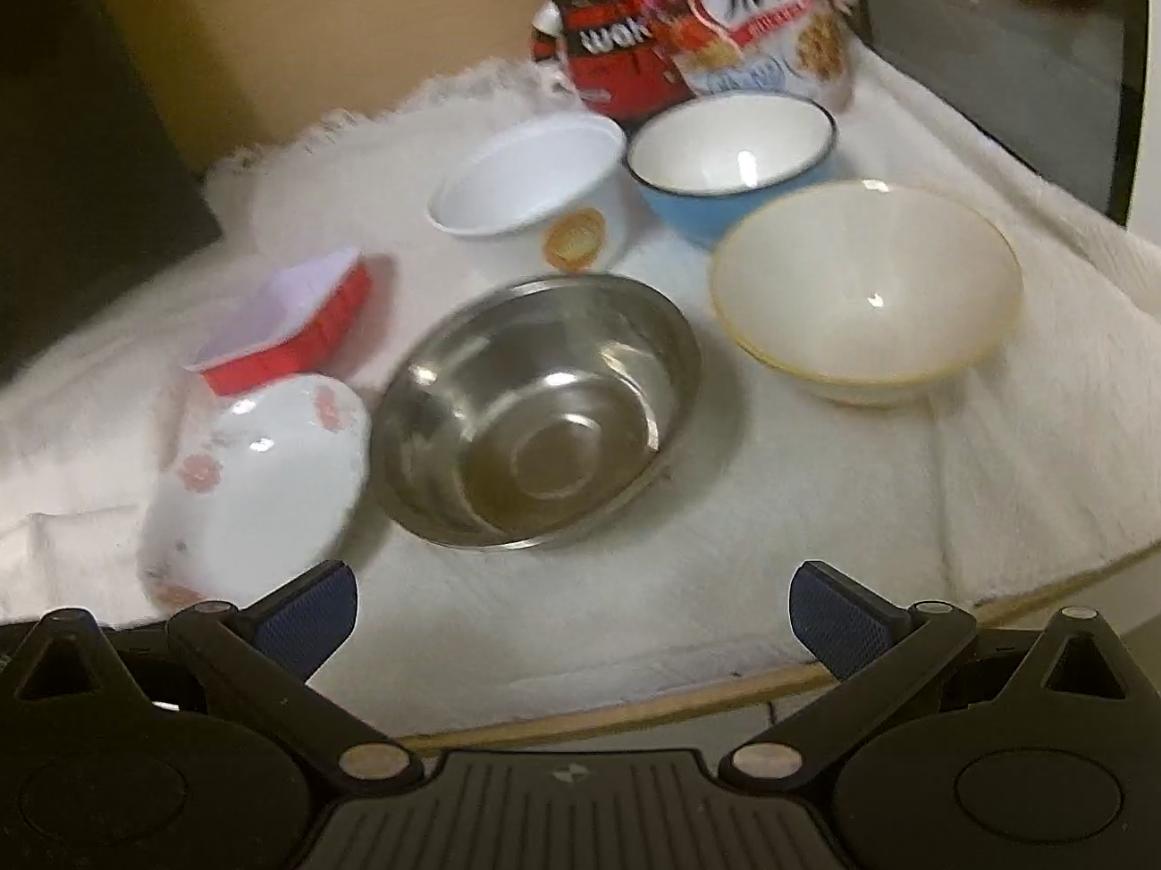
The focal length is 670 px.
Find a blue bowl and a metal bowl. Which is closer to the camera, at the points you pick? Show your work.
Blue bowl: pixel (713, 157), depth ≈ 45.6 cm
Metal bowl: pixel (540, 407), depth ≈ 39.4 cm
Comparison: 39.4 < 45.6
Closer to the camera: metal bowl
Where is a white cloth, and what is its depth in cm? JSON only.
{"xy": [1125, 412], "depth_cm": 26.6}
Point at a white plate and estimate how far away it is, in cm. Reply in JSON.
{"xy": [251, 505], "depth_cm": 40.6}
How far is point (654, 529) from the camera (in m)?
0.328
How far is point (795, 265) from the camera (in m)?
0.356
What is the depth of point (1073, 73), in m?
0.257
